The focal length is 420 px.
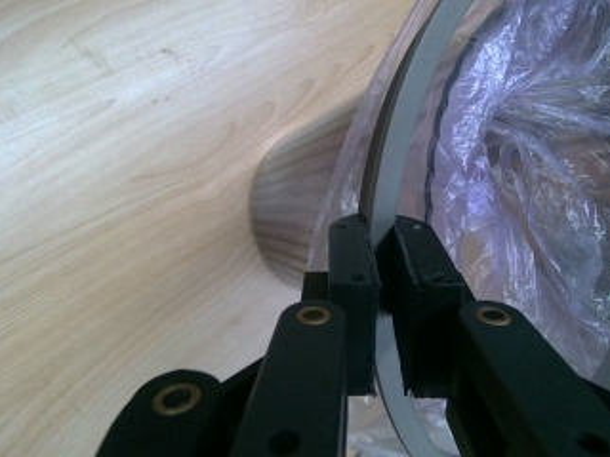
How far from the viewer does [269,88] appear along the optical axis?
1.264 ft

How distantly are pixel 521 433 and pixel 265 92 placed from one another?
37.3cm

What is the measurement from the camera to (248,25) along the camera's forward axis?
0.376m

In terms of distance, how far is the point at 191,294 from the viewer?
361mm

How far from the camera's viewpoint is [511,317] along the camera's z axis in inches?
2.71

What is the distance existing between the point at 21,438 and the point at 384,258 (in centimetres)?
33.8

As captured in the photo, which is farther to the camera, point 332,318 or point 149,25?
point 149,25

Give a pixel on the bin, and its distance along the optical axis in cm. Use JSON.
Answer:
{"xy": [294, 204], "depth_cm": 29.7}

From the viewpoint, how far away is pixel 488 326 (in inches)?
2.62

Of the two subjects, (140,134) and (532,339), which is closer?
(532,339)

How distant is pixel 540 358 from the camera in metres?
0.058

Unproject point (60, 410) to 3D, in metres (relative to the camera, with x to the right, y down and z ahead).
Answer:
(-0.182, 0.136, 0.324)

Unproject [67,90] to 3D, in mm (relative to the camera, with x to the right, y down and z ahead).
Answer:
(-174, -102, 320)

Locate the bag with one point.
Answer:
[548,162]

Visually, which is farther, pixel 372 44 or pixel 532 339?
pixel 372 44

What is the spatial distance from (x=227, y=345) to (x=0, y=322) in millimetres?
164

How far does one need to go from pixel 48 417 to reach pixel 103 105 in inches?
9.35

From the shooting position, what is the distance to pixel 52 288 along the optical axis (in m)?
0.320

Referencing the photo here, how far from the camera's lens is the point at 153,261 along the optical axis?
13.71 inches
